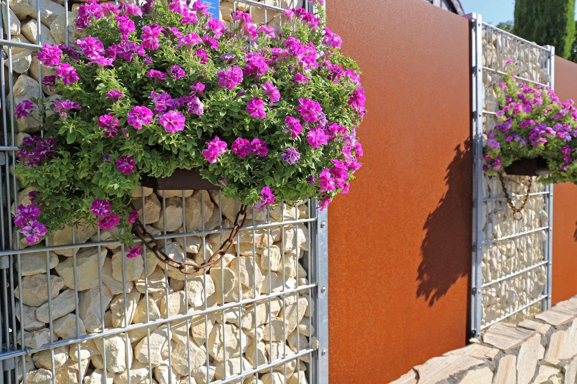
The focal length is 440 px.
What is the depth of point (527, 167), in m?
3.447
